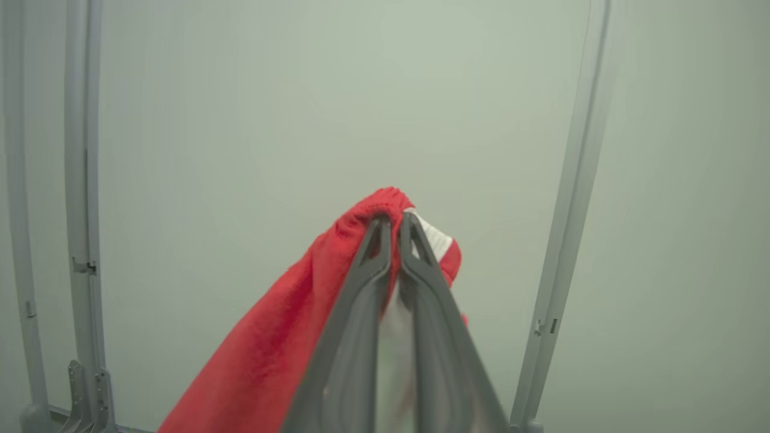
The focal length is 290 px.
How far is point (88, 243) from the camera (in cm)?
62.8
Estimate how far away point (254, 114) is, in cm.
58.4
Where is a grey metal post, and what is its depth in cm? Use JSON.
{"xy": [597, 74], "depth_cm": 54.7}
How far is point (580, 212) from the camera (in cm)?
59.4
